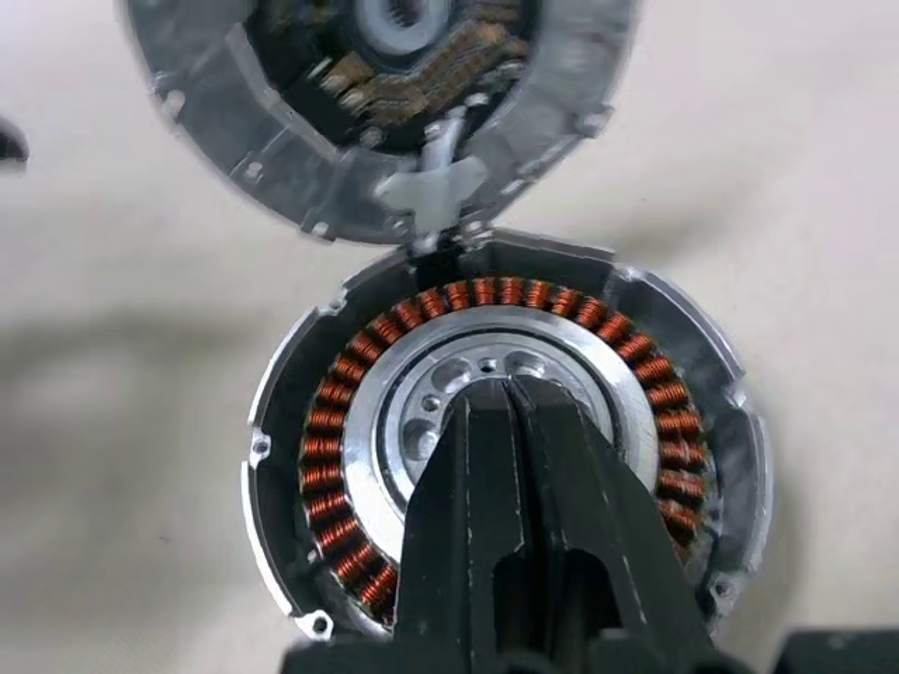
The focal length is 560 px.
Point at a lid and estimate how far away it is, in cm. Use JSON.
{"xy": [379, 120], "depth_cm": 10.7}
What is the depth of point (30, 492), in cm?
12.9
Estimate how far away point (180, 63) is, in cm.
8.9
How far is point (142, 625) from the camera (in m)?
0.112
